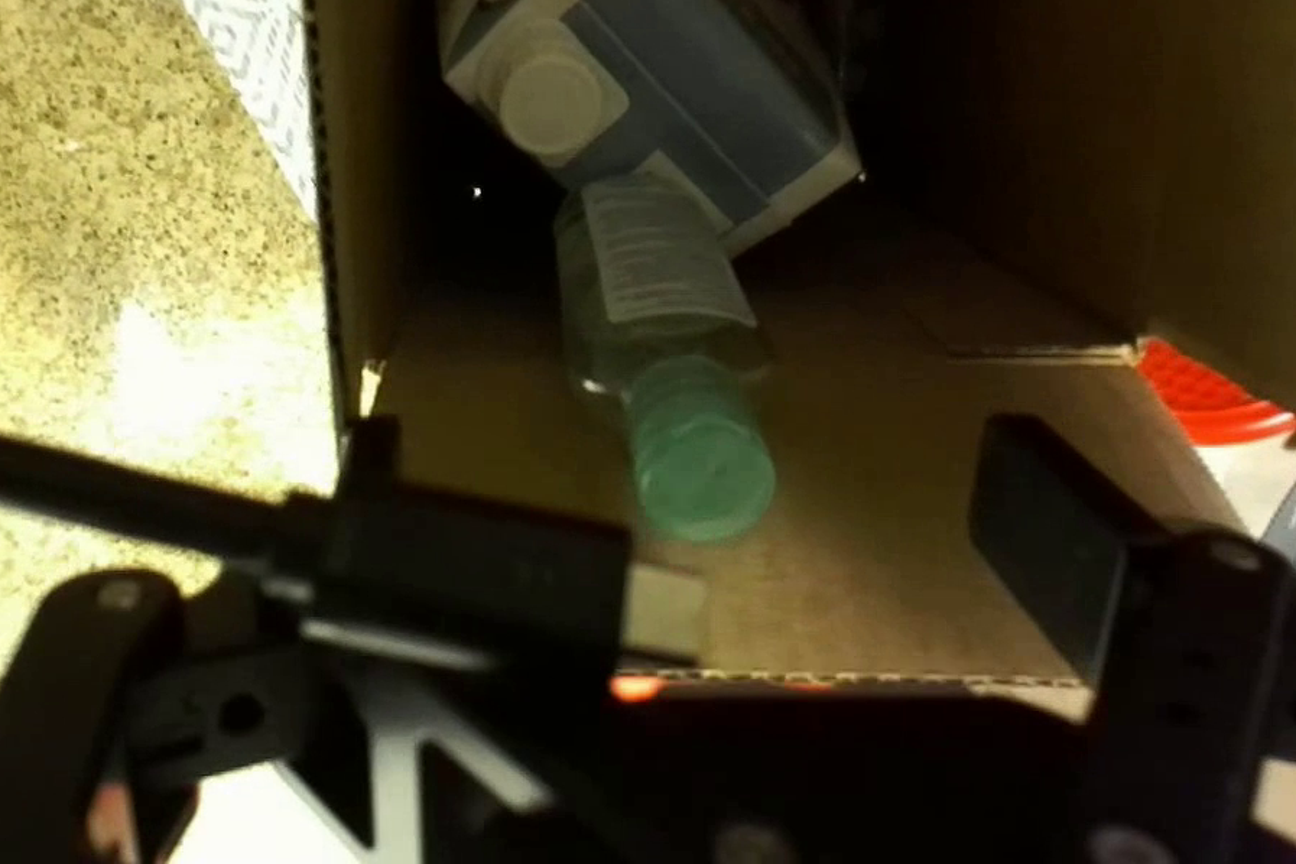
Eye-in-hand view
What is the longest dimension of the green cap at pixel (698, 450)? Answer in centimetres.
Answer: It's 3.3 cm long.
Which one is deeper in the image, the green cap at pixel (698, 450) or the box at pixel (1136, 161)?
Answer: Probably the box.
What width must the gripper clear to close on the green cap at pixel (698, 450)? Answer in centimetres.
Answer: My estimate is 2.1 cm.
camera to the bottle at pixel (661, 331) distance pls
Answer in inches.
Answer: Approximately 7.8 in.
